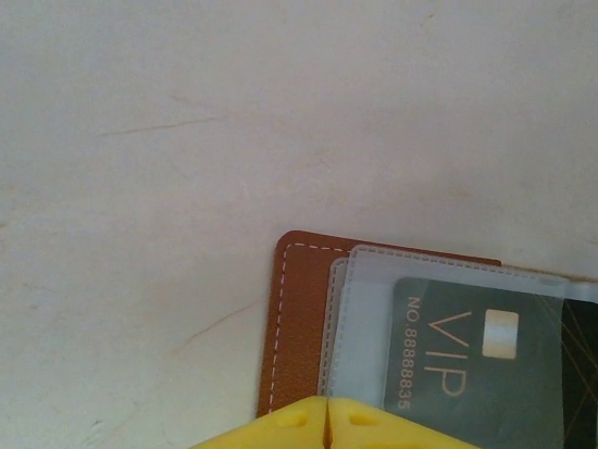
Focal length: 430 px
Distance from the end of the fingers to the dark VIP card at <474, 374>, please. approx. 37 mm
